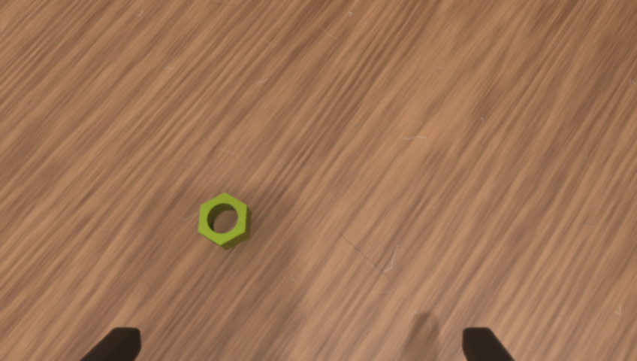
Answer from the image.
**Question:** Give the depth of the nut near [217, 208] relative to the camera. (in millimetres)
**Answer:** 197 millimetres

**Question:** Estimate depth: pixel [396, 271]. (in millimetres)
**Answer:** 189 millimetres

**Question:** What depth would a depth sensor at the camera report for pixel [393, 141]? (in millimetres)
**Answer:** 205 millimetres

